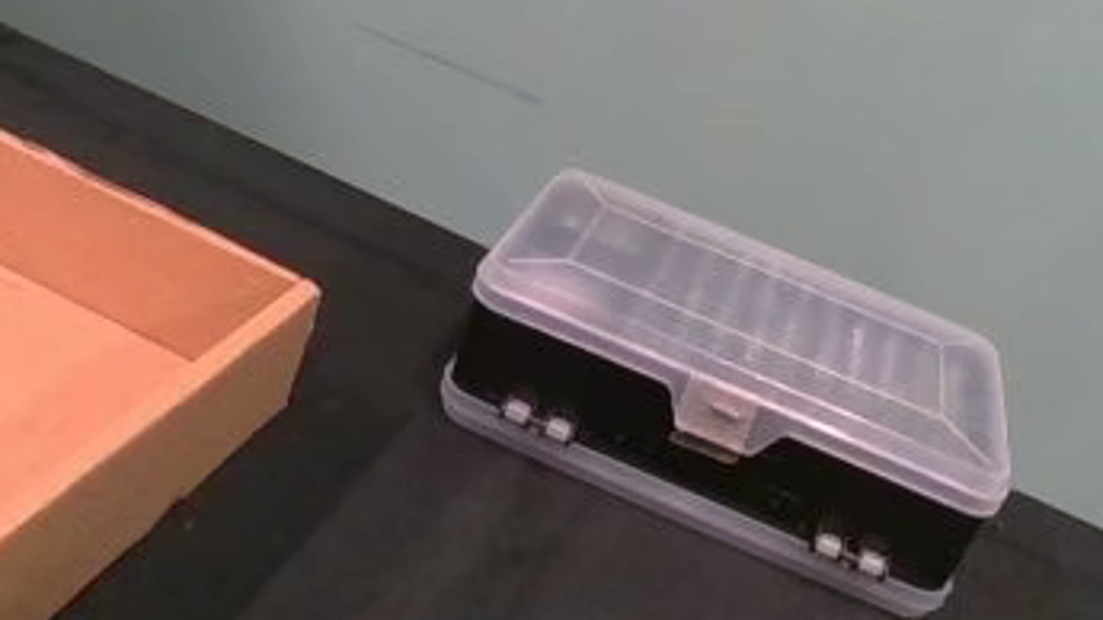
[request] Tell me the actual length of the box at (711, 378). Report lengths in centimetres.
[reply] around 15 cm
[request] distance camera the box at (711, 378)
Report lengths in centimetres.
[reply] around 34 cm
